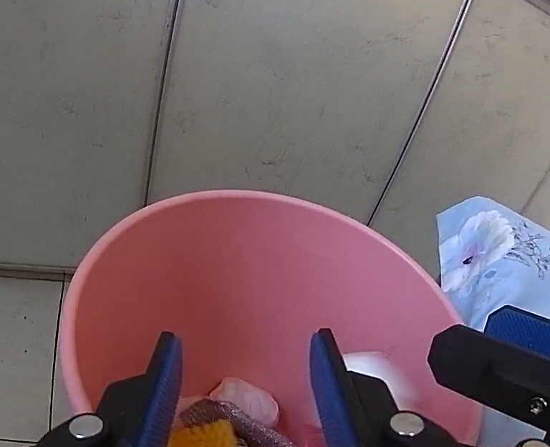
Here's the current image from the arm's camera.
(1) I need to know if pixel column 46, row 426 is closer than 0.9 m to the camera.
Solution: yes
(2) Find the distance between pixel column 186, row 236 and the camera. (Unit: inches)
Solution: 11.0 in
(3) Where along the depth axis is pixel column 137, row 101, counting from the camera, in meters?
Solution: 0.553 m
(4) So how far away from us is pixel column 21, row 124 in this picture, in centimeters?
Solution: 52.4 cm
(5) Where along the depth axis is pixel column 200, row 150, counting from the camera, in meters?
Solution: 0.627 m
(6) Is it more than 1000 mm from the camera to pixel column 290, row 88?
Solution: no
